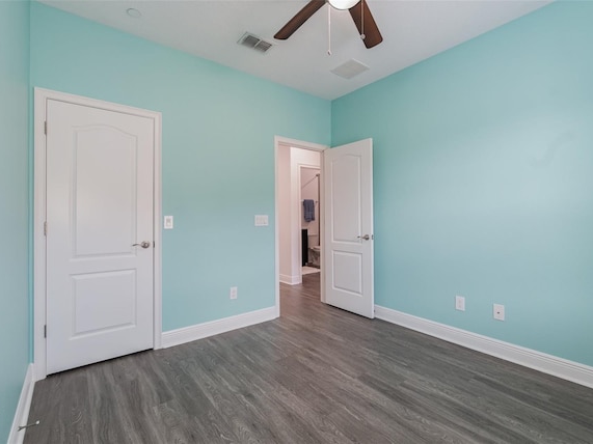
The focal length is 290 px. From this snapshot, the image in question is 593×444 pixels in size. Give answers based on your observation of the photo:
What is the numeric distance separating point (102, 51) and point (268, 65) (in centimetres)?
147

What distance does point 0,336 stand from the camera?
1384 mm

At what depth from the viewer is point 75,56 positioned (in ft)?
7.67

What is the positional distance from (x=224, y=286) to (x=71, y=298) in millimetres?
1266

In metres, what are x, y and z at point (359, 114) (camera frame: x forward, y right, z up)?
(3.67, 0.81, 1.36)

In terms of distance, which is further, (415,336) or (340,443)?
(415,336)

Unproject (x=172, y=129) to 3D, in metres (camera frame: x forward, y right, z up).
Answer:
(2.77, -1.16, 0.87)

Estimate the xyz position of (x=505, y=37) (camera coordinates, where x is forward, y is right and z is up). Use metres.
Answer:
(2.38, 1.74, 1.54)

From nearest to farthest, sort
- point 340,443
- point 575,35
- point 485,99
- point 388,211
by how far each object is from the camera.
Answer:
1. point 340,443
2. point 575,35
3. point 485,99
4. point 388,211

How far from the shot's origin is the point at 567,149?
208 cm

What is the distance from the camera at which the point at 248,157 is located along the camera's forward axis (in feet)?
10.7

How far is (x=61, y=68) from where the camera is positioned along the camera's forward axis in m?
2.29

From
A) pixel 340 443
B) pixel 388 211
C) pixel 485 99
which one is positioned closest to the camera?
pixel 340 443

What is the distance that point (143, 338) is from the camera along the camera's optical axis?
2.62 meters

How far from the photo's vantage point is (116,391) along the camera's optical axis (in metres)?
2.04

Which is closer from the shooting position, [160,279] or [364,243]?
[160,279]

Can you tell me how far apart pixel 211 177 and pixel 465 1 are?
2.58 meters

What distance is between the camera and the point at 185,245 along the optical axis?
2832 millimetres

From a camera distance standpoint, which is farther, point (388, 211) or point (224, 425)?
point (388, 211)

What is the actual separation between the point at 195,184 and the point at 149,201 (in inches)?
17.9

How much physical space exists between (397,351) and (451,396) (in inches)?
27.0

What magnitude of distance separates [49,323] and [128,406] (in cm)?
95

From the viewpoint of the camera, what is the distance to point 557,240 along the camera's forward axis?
7.00ft
